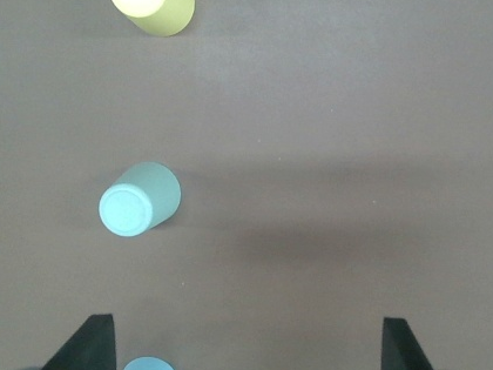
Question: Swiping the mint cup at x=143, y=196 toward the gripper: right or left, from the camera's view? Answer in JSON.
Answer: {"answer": "right"}

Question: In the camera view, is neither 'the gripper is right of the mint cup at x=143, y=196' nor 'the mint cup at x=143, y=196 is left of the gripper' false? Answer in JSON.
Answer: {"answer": "yes"}

